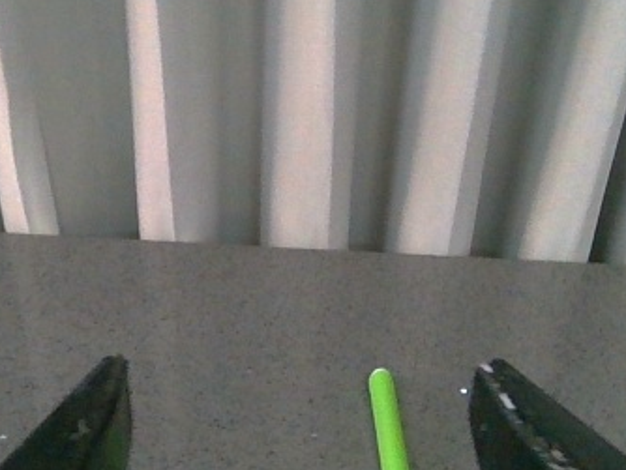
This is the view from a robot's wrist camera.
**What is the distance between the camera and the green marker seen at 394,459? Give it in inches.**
17.1in

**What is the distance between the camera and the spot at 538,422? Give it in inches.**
3.4in

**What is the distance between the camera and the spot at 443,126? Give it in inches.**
23.2in

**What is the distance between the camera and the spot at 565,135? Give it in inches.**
23.5in

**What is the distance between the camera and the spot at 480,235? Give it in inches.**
26.6in

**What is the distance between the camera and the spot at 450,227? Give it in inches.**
25.2in

